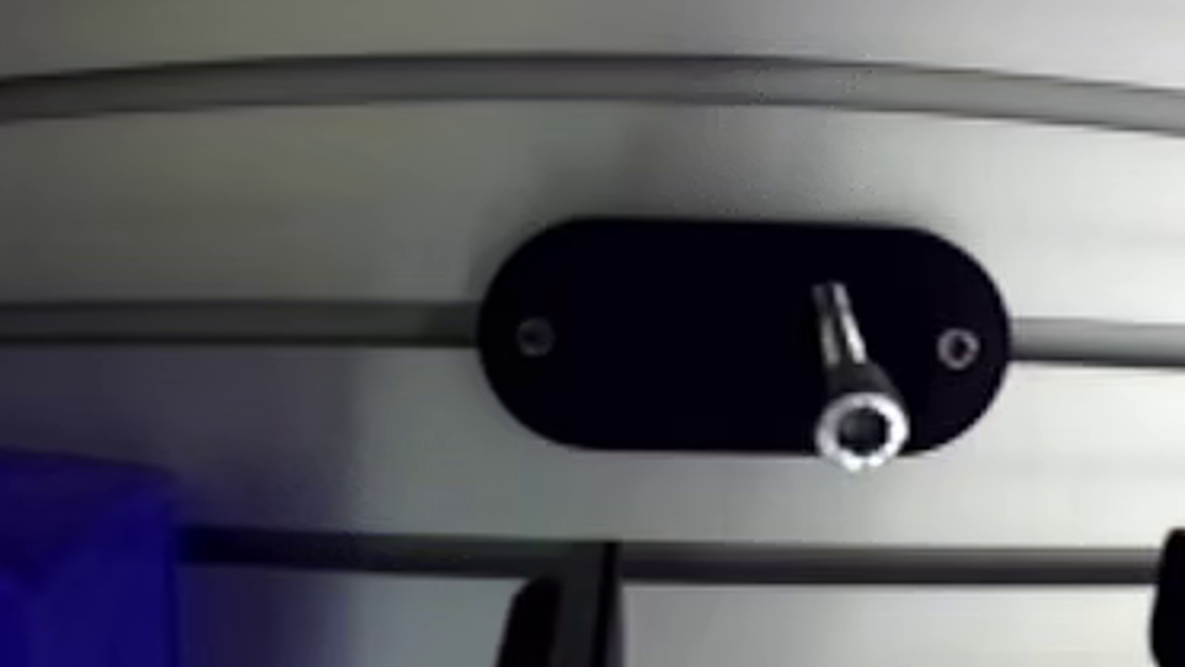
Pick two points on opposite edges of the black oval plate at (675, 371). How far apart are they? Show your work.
Physical size: about 10.4 cm
Opposite edges: (480, 330), (1006, 345)
Size in pixels = sqrt((1006 - 480)^2 + (345 - 330)^2) = 526 px
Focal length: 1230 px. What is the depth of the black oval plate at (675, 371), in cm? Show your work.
Distance from the camera = focal length * physical size / size in pixels = 1230 * 10.4 / 526 = 24.3 cm
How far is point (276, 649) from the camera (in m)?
0.27
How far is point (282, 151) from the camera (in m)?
0.23
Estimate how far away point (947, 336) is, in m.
0.24
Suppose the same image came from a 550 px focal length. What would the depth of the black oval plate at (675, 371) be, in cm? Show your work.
Distance from the camera = focal length * physical size / size in pixels = 550 * 10.4 / 526 = 10.9 cm
